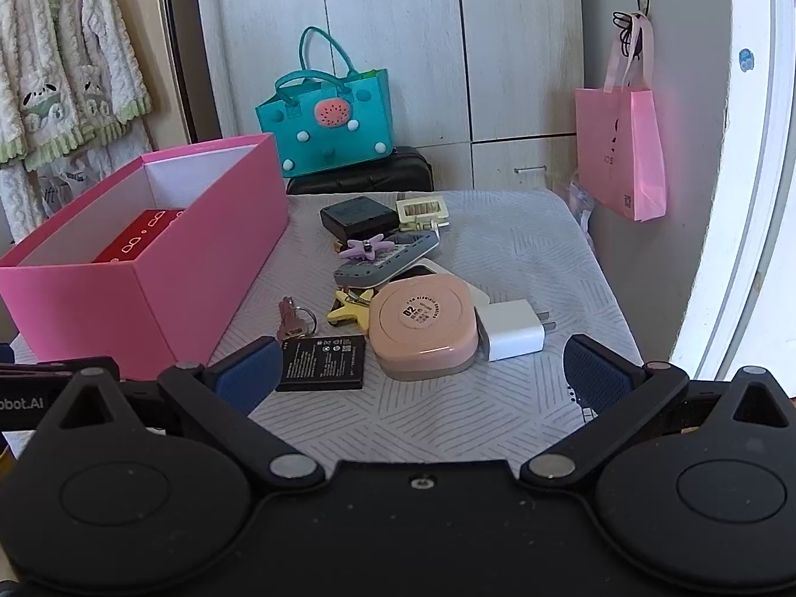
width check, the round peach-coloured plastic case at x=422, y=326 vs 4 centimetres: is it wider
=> Yes.
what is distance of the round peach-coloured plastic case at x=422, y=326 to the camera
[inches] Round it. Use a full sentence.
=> Along the camera's viewing axis, the round peach-coloured plastic case at x=422, y=326 is 11 inches out.
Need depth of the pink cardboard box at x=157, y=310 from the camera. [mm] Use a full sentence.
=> In this image, the depth of the pink cardboard box at x=157, y=310 is roughly 246 millimetres.
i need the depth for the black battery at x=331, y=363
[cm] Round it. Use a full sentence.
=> The estimated depth of the black battery at x=331, y=363 from the camera is 29 centimetres.
